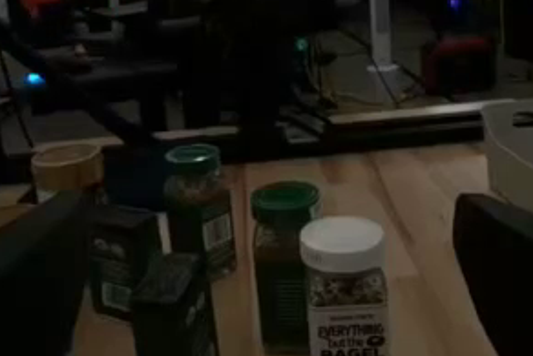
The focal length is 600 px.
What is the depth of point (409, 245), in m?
0.518
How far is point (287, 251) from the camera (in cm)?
36.8
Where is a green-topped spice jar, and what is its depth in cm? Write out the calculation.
Position in the image: (283, 201)
Edges: (285, 181), (285, 353)
Span in the image = 353 - 181 = 172 px
True span ≈ 11.2 cm
Distance = focal length * true span / span in the image = 600 * 11.2 / 172 = 39.1 cm
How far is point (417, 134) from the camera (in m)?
0.777
